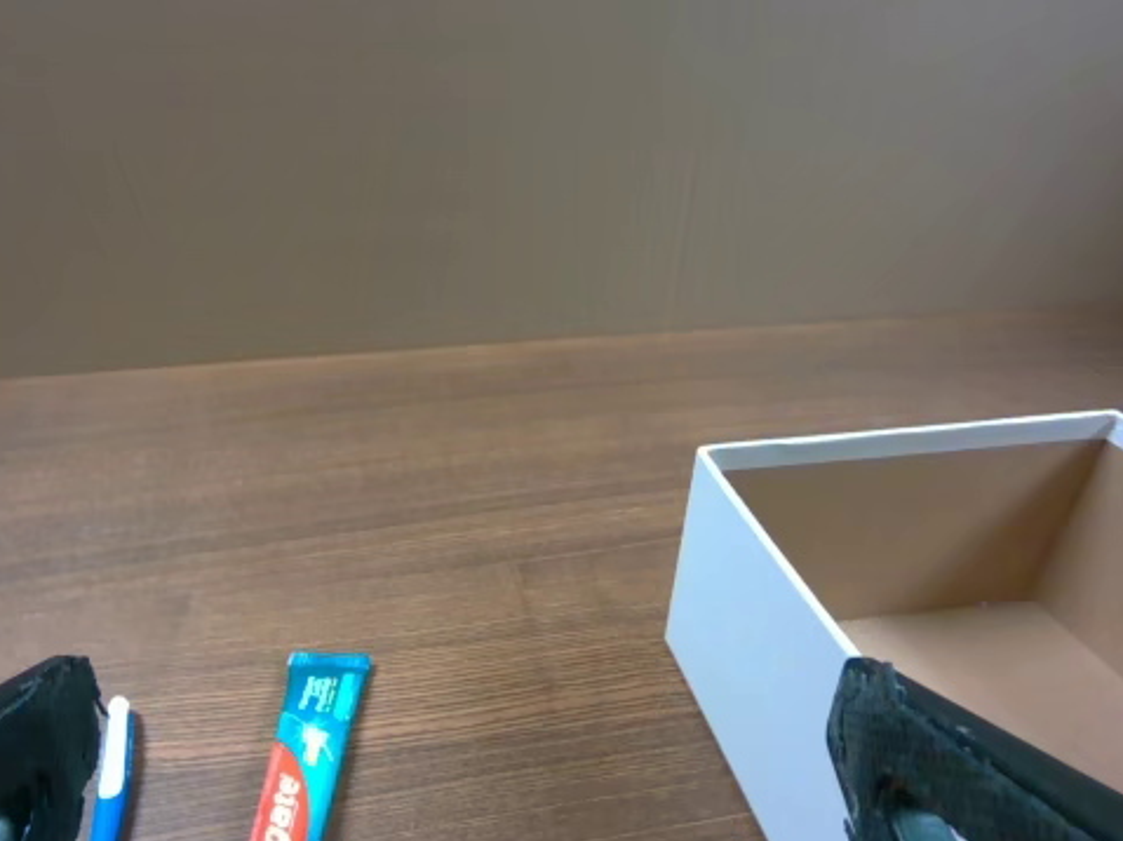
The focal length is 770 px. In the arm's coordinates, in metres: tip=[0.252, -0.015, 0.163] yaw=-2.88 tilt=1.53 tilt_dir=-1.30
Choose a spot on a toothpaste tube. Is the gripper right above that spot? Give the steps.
Toothpaste tube: pixel (311, 752)
Going straight down, the gripper lands: below the picture
Gap right in the picture ~ -0.058 m
Gap up in the picture ~ 0.118 m
Picture right, in the arm's axes = (cos(yaw), sin(yaw)) = (cos(-2.88), sin(-2.88)) = (-0.966, -0.259)
Picture up, in the arm's axes = (-sin(yaw), cos(yaw)) = (0.259, -0.966)
Move = gap right * picture right + gap up * picture up = -0.058 * (-0.966, -0.259) + 0.118 * (0.259, -0.966) = (0.087, -0.099) m
New position = tip + move = (0.252, -0.015) + (0.087, -0.099) = (0.339, -0.114) m
Distance to move = sqrt(0.087**2 + (-0.099)**2) = 0.132 m
Lined up (within 0.02 m)? 0.132 >= 0.02, so no
